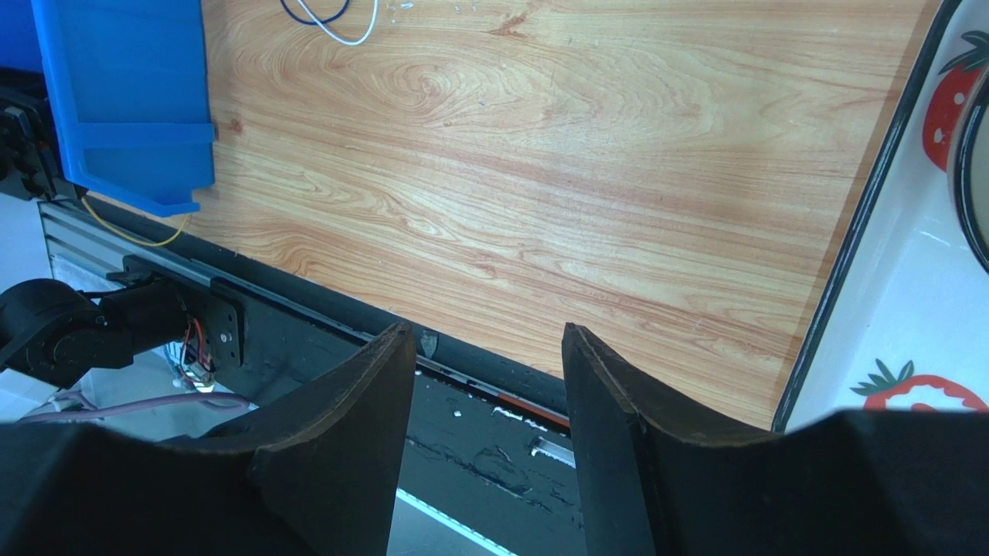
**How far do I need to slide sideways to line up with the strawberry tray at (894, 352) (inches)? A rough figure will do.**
7 inches right

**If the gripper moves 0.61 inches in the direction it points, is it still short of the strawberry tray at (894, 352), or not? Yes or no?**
yes

